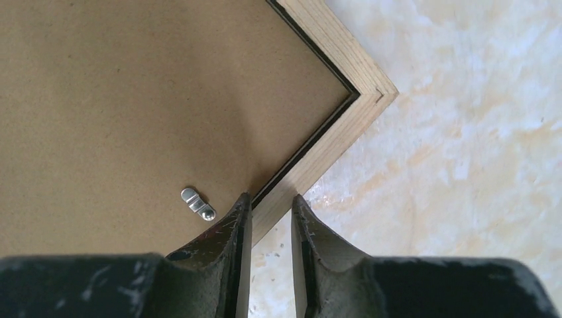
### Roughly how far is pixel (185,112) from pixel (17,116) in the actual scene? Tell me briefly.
Roughly 7.6 cm.

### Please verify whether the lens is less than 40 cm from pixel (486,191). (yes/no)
Yes.

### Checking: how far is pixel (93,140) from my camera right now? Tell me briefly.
Approximately 14.1 cm.

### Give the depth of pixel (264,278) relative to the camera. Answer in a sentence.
It's about 18.6 cm away.

